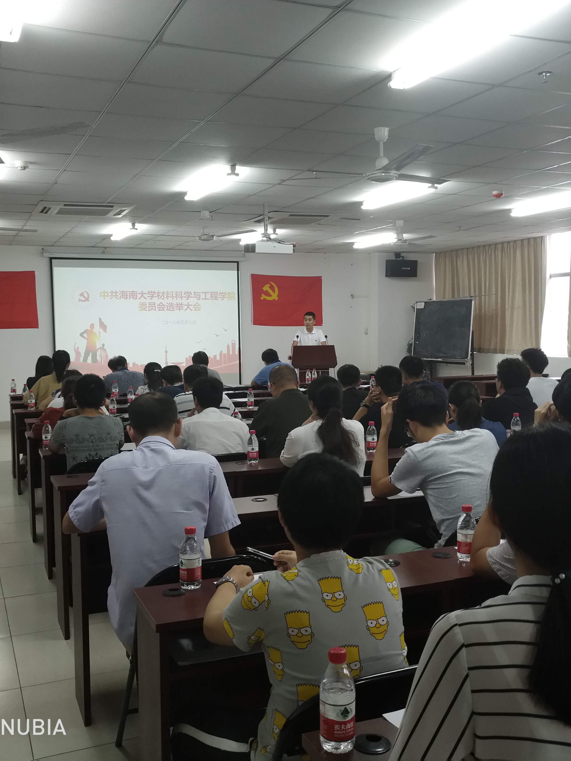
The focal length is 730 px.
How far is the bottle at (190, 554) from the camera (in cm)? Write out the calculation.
Edge pixels: (190, 526), (190, 589)
True size ≈ 19.4 cm
Apparent size = 589 - 526 = 63 px
Distance = focal length * true size / apparent size = 730 * 19.4 / 63 = 224.8 cm
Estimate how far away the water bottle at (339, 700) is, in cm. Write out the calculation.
Edge pixels: (337, 646), (337, 753)
True size ≈ 19.8 cm
Apparent size = 753 - 646 = 107 px
Distance = focal length * true size / apparent size = 730 * 19.8 / 107 = 135.1 cm
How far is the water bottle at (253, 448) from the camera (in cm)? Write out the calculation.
Edge pixels: (252, 429), (252, 463)
True size ≈ 19.4 cm
Apparent size = 463 - 429 = 34 px
Distance = focal length * true size / apparent size = 730 * 19.4 / 34 = 416.5 cm
